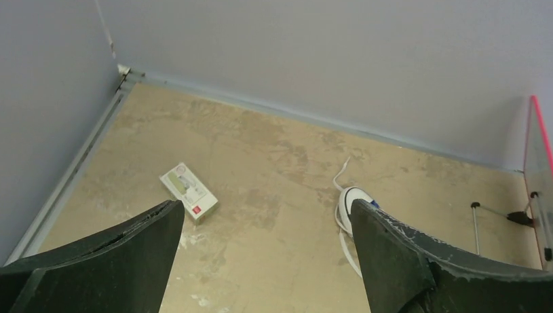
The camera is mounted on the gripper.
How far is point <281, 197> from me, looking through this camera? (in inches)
From the viewpoint of this photo, point <281, 197> is 24.7 in away.

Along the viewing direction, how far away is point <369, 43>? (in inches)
The estimated depth of point <369, 43> from the camera is 22.2 in.

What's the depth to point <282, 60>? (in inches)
The depth at point <282, 60> is 24.9 in.

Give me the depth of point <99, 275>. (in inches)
The range from the camera to point <99, 275> is 3.1 in.

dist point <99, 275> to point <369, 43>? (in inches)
A string stretched from point <99, 275> to point <369, 43> would measure 23.3 in.

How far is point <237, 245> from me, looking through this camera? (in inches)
Seen from the camera, point <237, 245> lies at a depth of 21.9 in.

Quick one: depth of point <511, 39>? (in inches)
Along the camera's viewing axis, point <511, 39> is 19.9 in out.

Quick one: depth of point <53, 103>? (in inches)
The depth at point <53, 103> is 20.8 in.

